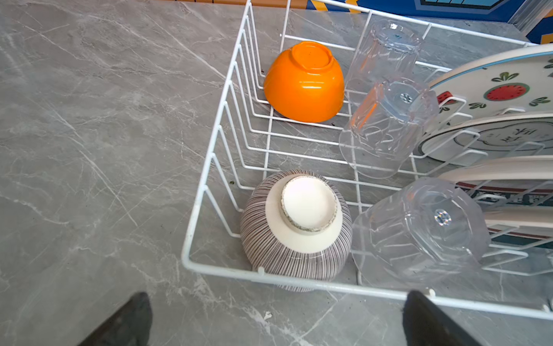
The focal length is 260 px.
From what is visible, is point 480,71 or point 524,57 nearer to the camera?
point 524,57

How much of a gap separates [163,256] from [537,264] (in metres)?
0.437

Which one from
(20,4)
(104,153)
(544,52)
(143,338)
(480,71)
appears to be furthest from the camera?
(20,4)

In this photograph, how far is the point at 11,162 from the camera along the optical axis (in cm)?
28.8

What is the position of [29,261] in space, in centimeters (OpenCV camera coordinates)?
(-22.7, 7.6, 24.6)

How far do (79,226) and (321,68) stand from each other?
1.035 ft

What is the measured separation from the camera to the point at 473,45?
55.4 centimetres

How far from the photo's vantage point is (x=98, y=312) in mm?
236

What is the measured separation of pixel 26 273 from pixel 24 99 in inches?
8.49

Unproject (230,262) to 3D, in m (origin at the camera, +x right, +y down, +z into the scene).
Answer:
(-0.047, 0.085, 0.271)

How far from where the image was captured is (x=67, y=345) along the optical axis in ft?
0.730

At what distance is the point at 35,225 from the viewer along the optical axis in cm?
26.1

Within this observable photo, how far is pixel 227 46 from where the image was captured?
1.426ft

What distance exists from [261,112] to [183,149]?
0.391 ft

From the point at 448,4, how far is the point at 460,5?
35 mm

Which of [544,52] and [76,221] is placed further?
[76,221]

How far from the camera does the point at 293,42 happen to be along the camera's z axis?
0.467m

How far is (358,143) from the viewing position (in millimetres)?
294

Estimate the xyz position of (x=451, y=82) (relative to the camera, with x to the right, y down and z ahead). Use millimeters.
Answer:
(182, -89, 263)

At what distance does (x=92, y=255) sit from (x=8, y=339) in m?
0.075

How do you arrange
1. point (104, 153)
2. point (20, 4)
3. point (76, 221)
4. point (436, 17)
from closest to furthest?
point (76, 221), point (104, 153), point (20, 4), point (436, 17)

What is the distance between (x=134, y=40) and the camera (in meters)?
0.409

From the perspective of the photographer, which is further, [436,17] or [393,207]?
[436,17]
